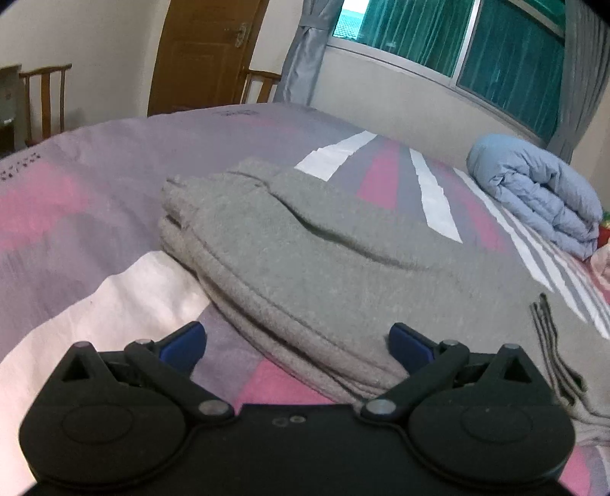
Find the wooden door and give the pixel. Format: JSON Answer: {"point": [202, 53]}
